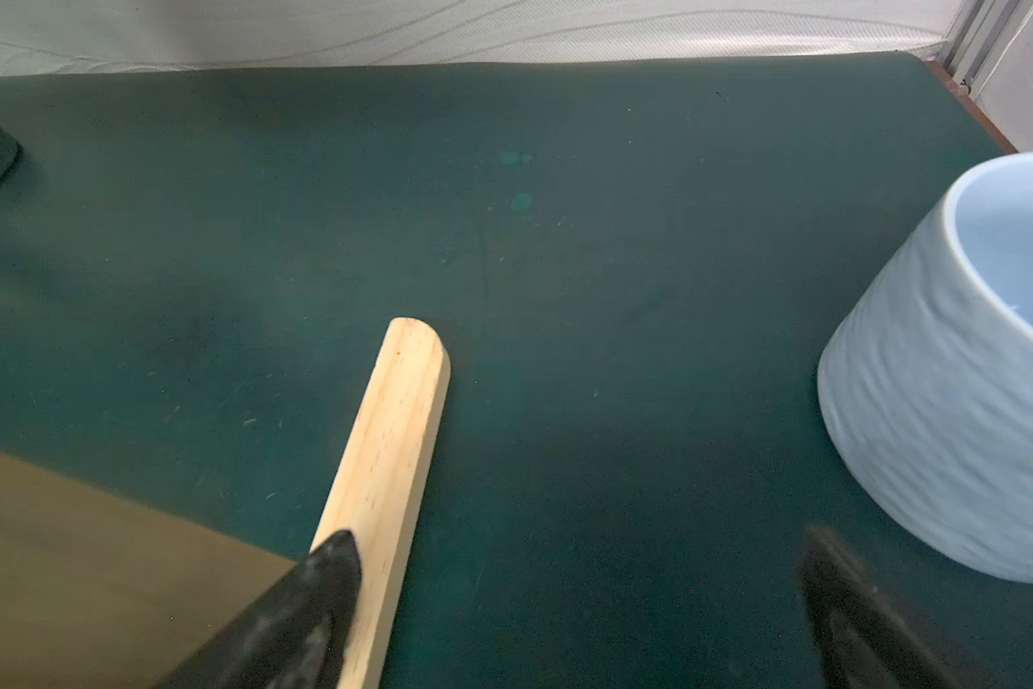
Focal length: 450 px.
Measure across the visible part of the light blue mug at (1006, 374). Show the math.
Real span: about 13.0 cm
Endpoints: (1006, 156), (1006, 579)
Apparent span = 579 - 156 = 423 px
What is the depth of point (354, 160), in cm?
32.1
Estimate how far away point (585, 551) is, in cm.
16.1
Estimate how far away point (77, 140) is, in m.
0.351
